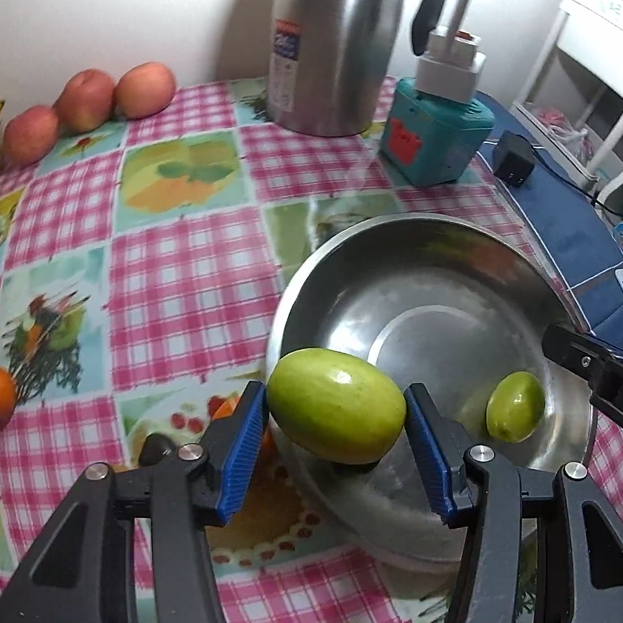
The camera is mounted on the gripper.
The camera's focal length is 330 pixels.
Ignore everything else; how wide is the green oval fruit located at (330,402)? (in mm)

48

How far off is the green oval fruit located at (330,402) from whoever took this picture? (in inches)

3.9

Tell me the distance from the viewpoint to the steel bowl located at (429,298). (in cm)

23.7

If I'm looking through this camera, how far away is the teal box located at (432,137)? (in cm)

24.4

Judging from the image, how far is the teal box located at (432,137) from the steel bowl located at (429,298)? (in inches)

5.3

